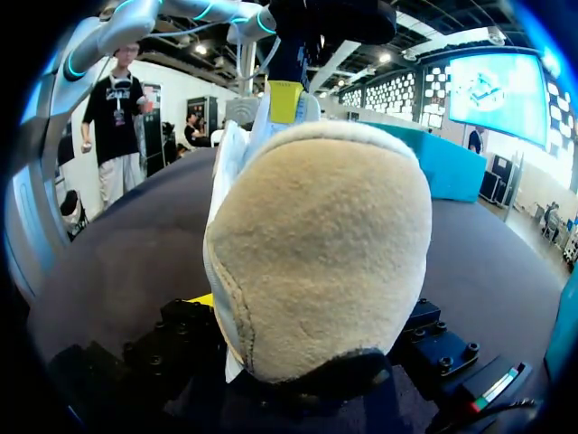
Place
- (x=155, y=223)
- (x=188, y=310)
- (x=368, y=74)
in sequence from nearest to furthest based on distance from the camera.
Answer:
(x=188, y=310) → (x=155, y=223) → (x=368, y=74)

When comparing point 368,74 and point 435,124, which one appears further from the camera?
point 368,74

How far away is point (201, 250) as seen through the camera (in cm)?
17.4

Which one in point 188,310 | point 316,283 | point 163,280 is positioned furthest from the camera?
point 163,280

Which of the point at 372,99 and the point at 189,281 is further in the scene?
the point at 372,99

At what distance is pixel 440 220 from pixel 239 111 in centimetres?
311.9

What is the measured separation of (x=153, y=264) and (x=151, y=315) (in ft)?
0.210

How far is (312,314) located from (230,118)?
127.13 inches

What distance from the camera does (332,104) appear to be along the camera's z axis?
5.257m

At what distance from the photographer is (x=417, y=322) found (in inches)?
2.42

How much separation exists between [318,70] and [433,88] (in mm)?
3719

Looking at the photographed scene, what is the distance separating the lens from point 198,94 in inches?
145.00

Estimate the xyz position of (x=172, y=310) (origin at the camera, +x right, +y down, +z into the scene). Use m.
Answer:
(-0.056, 0.038, 0.062)

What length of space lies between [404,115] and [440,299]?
666.5cm

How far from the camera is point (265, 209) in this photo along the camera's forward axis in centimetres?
4.5

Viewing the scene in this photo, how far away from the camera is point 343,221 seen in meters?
0.044

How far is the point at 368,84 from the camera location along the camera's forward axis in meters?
5.215

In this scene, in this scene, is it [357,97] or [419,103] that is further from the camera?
[357,97]

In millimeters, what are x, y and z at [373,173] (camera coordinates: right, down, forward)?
(18, -12, 44)

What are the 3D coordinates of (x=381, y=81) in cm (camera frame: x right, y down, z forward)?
(287.0, -504.1, 500.6)

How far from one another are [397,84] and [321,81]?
2.610m

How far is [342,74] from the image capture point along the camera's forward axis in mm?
5044

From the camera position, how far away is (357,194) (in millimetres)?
44
